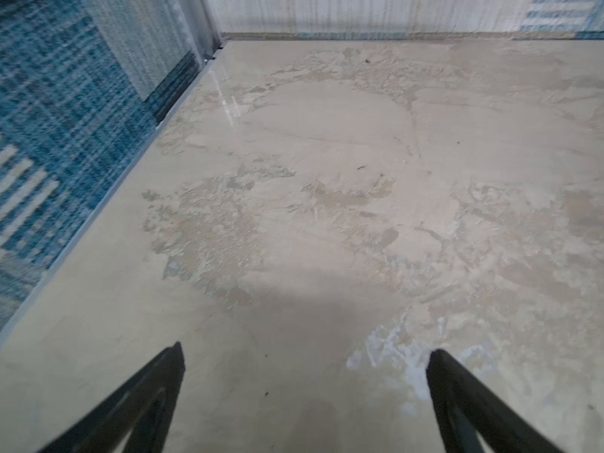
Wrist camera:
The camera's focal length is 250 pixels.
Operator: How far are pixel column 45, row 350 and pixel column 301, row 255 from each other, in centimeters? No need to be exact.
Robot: 17 cm
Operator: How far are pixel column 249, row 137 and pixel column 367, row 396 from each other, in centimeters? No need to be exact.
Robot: 22 cm
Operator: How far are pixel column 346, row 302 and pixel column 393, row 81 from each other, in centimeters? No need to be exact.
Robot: 24 cm
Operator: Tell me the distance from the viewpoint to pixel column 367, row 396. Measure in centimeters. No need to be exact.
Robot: 13 cm
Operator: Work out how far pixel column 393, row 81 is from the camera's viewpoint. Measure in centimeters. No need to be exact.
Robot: 28 cm
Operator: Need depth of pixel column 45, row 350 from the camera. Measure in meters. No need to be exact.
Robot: 0.17 m
